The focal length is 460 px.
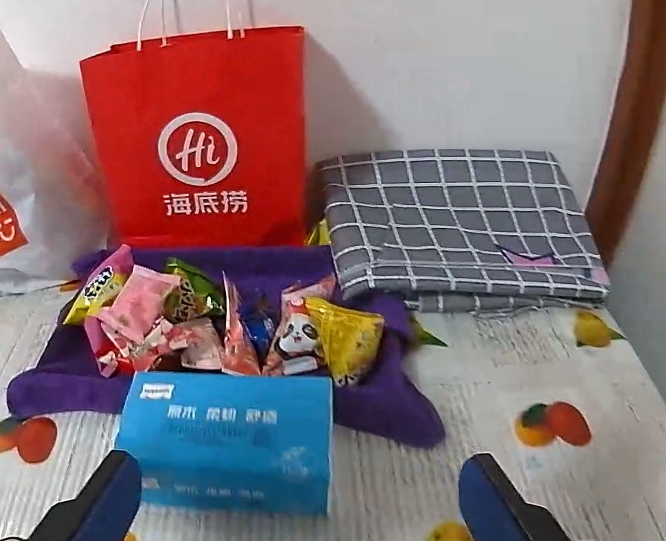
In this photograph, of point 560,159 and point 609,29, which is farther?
point 560,159

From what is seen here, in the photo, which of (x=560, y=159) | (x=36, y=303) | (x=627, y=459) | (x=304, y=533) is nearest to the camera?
(x=304, y=533)

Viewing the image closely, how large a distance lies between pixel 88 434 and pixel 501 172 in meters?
0.579

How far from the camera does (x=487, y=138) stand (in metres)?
0.603

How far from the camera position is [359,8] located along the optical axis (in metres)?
0.486

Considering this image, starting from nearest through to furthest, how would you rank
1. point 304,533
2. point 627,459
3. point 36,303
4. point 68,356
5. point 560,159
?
1. point 304,533
2. point 627,459
3. point 68,356
4. point 36,303
5. point 560,159

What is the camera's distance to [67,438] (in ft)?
1.093

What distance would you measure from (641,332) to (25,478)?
807mm

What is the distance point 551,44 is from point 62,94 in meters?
0.645

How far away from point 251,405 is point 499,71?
51.6 centimetres

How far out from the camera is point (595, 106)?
57.2 centimetres

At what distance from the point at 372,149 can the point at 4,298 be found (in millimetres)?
532

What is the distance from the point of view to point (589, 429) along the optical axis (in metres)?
0.363

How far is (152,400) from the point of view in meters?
0.306

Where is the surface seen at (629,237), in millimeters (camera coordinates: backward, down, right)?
(-618, -69, 472)

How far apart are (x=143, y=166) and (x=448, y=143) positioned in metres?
0.394

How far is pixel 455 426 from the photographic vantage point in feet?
1.214

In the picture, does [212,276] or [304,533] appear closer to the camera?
[304,533]

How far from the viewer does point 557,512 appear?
0.971 ft

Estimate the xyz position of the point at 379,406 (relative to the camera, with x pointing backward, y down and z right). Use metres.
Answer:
(-0.353, 0.108, 0.038)

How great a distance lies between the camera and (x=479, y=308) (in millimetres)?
486

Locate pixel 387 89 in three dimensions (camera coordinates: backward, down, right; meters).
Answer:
(-0.553, -0.233, 0.072)

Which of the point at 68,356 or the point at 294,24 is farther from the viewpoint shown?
the point at 294,24
